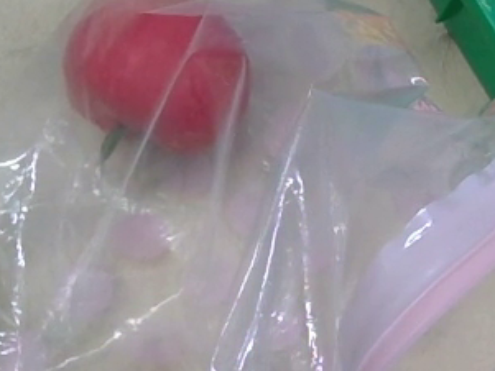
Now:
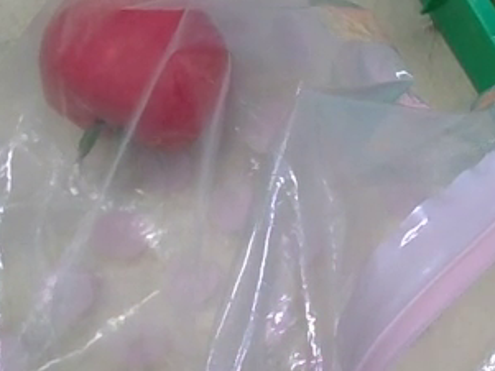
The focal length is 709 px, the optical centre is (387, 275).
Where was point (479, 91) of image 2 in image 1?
[491, 97]
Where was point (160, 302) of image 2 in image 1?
[175, 304]
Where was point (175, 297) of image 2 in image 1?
[189, 300]
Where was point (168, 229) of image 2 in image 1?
[187, 230]
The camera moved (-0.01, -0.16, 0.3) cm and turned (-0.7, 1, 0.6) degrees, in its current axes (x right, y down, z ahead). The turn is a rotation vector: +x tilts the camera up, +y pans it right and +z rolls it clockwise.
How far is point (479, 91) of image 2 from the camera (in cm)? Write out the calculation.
In image 1: (491, 97)
Lens distortion: small
With the camera's turn undone = (491, 97) rotated by (0.7, -1, -0.6) degrees = (477, 87)
Shift in y = 87 − 91 = -4 px, too small to triangulate
Depth by eye ≈ 38.0 cm
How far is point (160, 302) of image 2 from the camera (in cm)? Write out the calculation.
In image 1: (175, 304)
Lens distortion: small
With the camera's turn undone = (175, 304) rotated by (0.7, -1, -0.6) degrees = (162, 298)
Shift in y = 298 − 302 = -4 px, too small to triangulate
Depth by eye ≈ 33.4 cm
